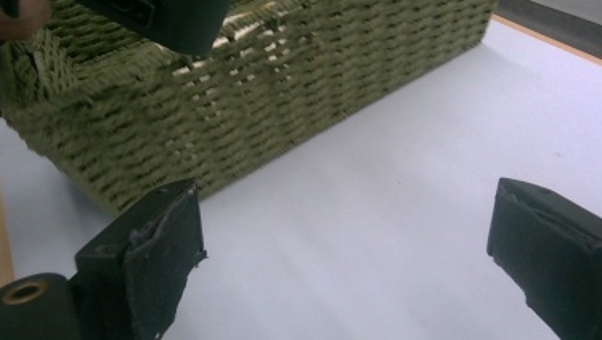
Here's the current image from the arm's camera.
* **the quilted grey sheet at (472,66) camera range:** No quilted grey sheet in this image
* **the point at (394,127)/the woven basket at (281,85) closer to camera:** The woven basket at (281,85)
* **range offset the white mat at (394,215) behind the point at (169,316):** 16.9 cm
